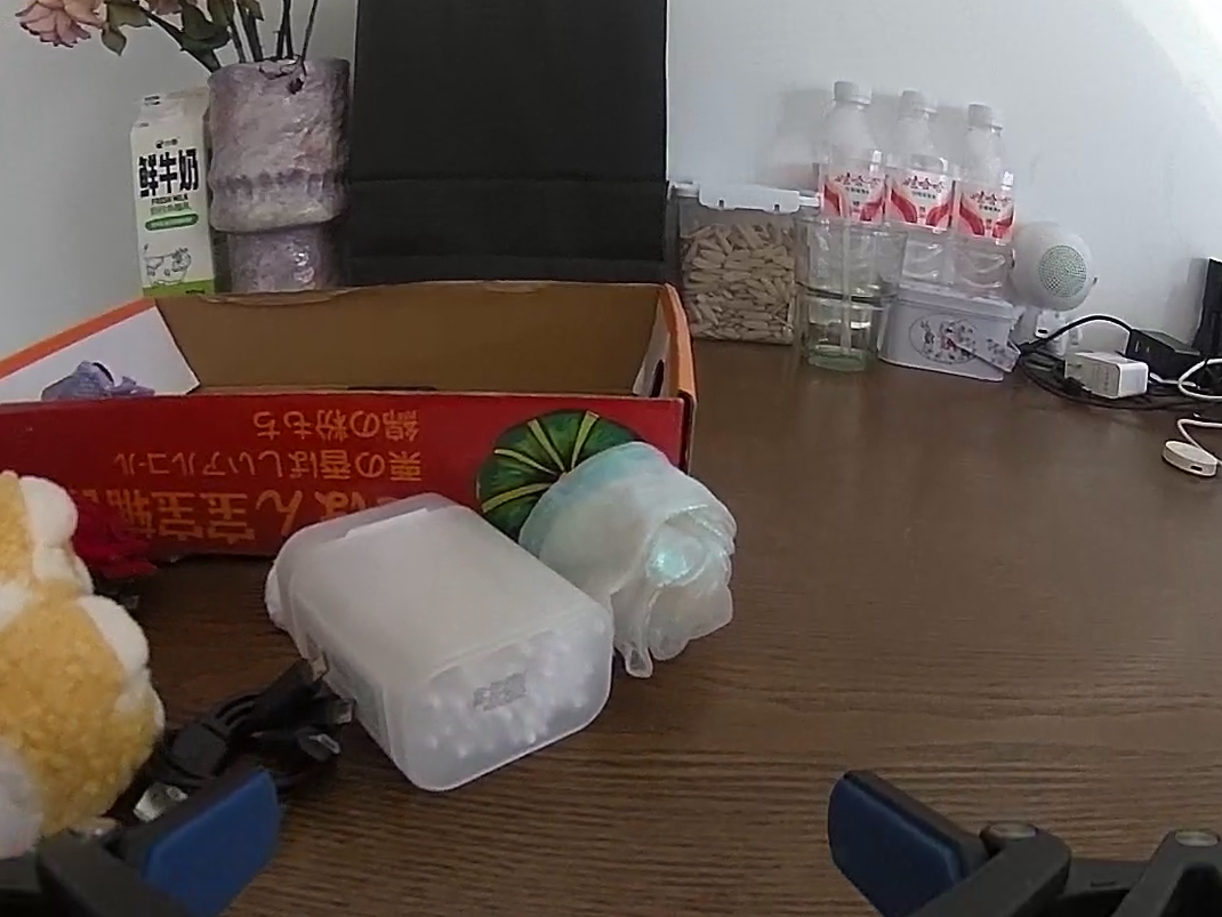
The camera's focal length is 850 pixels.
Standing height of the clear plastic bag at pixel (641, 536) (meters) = 0.06
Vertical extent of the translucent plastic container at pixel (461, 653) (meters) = 0.04
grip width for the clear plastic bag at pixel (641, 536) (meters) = 0.06
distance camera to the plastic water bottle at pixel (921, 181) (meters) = 0.63
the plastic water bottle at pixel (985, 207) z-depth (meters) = 0.62
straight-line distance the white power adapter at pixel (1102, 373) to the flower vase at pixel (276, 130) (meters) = 0.71
